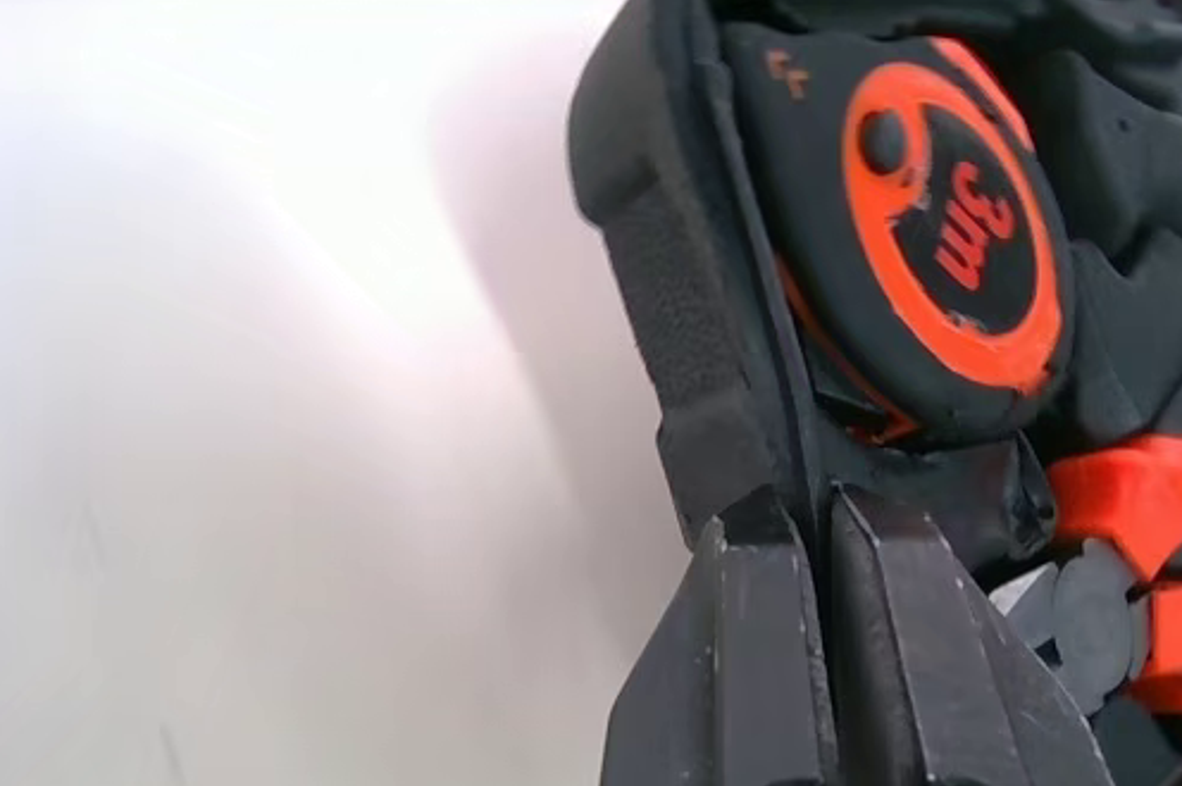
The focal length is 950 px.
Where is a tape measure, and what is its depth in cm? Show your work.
Pixel: (904, 194)
Opposite edges: (857, 36), (978, 440)
Span in pixels = sqrt((978 - 857)^2 + (440 - 36)^2) = 422 px
Actual span: about 5.1 cm
Depth = focal length * actual span / span in pixels = 950 * 5.1 / 422 = 11.5 cm
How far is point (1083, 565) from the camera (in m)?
0.129
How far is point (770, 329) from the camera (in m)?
0.098
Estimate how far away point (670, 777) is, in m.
0.062
